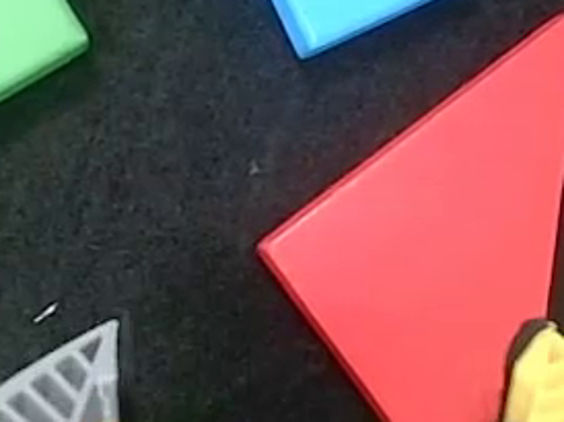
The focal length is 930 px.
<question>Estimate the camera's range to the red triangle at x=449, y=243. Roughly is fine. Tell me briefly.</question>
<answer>Approximately 6 in.</answer>
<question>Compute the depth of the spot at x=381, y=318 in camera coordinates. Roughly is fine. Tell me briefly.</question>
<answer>Around 6 in.</answer>
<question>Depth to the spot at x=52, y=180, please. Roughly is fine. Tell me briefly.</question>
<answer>6 in.</answer>
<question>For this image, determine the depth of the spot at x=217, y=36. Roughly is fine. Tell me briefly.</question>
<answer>Maybe 6 in.</answer>
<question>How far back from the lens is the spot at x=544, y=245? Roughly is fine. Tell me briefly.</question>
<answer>Its depth is about 6 in.</answer>
